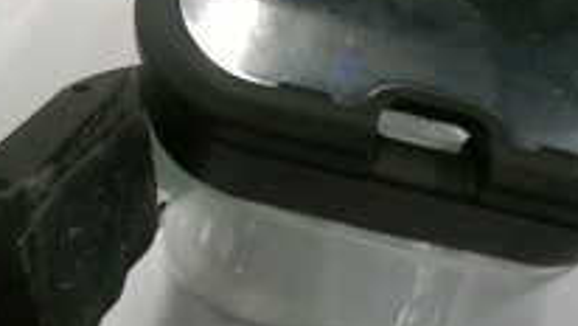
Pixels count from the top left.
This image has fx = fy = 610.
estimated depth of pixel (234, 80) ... 62 millimeters
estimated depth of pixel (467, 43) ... 67 millimeters
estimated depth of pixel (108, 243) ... 81 millimeters
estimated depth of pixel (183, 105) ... 64 millimeters
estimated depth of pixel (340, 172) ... 65 millimeters
